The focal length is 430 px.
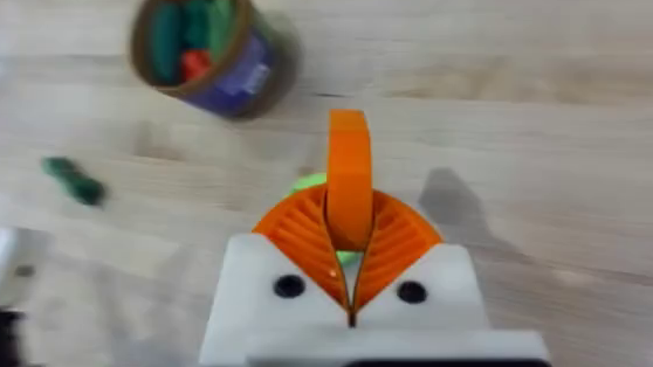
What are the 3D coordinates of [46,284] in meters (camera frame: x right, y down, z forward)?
(-0.347, 0.125, 0.545)

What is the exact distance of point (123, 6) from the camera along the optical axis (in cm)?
60.1

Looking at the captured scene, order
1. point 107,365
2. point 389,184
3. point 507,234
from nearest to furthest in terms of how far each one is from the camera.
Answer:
point 507,234 < point 389,184 < point 107,365

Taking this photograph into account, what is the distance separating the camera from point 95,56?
60.0 cm

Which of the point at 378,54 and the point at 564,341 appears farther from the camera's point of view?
the point at 378,54

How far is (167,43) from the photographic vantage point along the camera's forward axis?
0.441 metres

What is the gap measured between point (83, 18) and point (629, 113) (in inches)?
27.18

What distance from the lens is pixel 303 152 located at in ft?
1.447

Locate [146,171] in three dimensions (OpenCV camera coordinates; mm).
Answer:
(-214, -15, 519)

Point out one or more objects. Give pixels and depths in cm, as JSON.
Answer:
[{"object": "green vegetable", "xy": [73, 179], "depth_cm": 53.5}]

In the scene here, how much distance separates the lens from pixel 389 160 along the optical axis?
40.3 cm

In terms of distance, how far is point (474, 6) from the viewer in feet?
1.338

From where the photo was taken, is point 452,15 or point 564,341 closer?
point 564,341

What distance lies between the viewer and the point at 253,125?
1.551 feet

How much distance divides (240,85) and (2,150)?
43.7 centimetres

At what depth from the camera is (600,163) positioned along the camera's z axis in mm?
334

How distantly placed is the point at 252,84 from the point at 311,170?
0.355 ft

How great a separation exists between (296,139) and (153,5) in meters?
0.206
